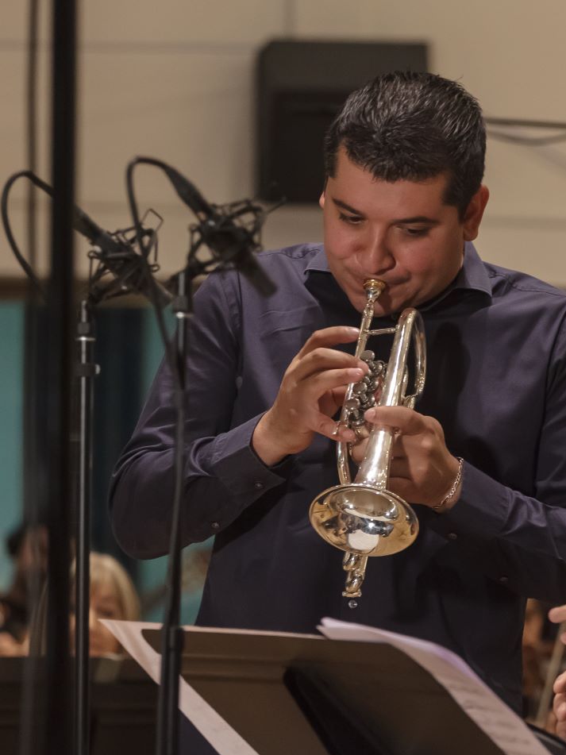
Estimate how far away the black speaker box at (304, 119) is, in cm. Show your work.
Edge pixels: (255, 67), (428, 67)
Physical size across the view ≈ 28.9 cm
Apparent size = 428 - 255 = 173 px
Focal length ≈ 4540 px
Distance = focal length × physical size / apparent size = 4540 × 28.9 / 173 = 758.4 cm
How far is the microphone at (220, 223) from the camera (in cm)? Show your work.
Edge pixels: (164, 167), (271, 294)
Physical size across the view ≈ 15.3 cm
Apparent size = √((271 - 164)² + (294 - 167)²) = 166 px
Distance = focal length × physical size / apparent size = 4540 × 15.3 / 166 = 418.4 cm
